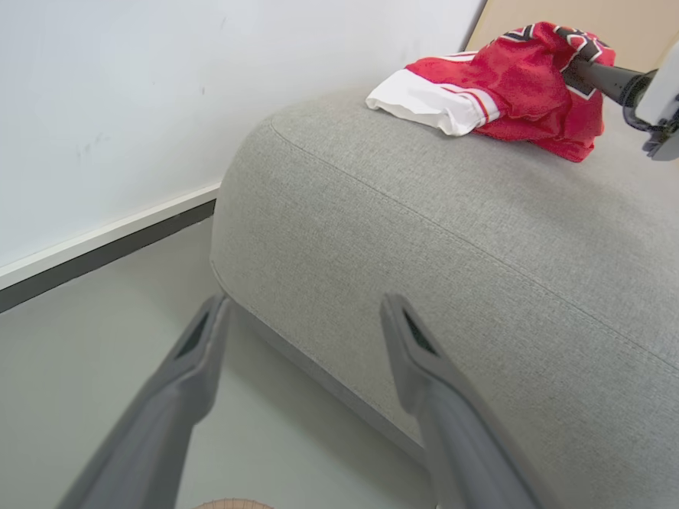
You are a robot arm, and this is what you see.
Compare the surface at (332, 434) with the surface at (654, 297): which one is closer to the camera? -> The surface at (654, 297), it seems.
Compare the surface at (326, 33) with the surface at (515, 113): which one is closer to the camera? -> The surface at (515, 113), it seems.
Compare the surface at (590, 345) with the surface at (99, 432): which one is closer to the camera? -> The surface at (590, 345), it seems.
